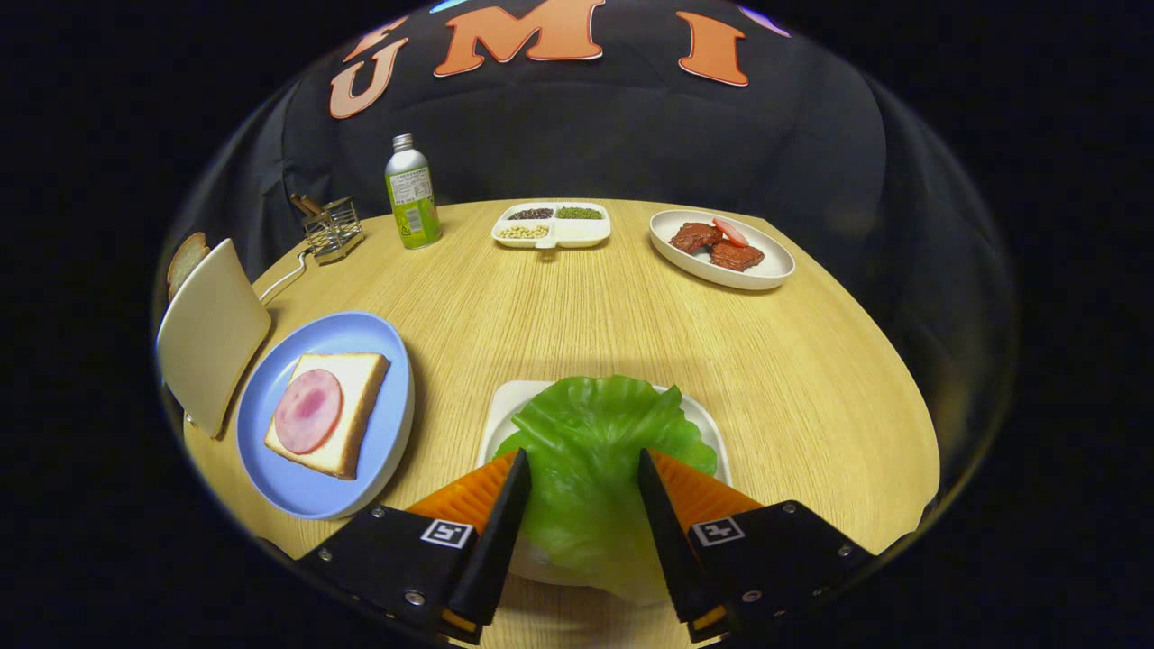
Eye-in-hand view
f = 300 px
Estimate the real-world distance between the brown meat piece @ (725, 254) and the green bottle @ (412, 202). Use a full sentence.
The segment joining the brown meat piece @ (725, 254) and the green bottle @ (412, 202) has a length of 41.5cm.
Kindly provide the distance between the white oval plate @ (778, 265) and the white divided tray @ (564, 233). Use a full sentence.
distance from the white oval plate @ (778, 265) to the white divided tray @ (564, 233) is roughly 29.2cm
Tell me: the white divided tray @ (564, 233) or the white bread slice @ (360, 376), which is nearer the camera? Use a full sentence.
Of the white divided tray @ (564, 233) and the white bread slice @ (360, 376), the camera is closer to the white bread slice.
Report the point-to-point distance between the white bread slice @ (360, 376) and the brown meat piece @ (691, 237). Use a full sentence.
Measured in 3D, the distance from the white bread slice @ (360, 376) to the brown meat piece @ (691, 237) is 38.0cm.
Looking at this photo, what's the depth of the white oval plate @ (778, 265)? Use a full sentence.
The camera is separated from the white oval plate @ (778, 265) by 32.5cm.
